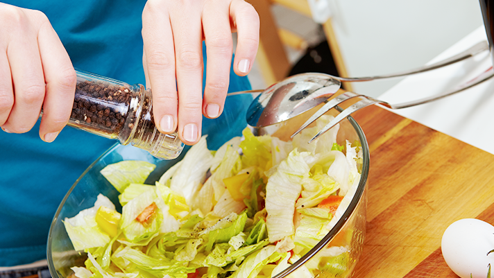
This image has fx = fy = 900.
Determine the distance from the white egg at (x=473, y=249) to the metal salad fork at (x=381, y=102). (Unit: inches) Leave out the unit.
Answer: 5.8
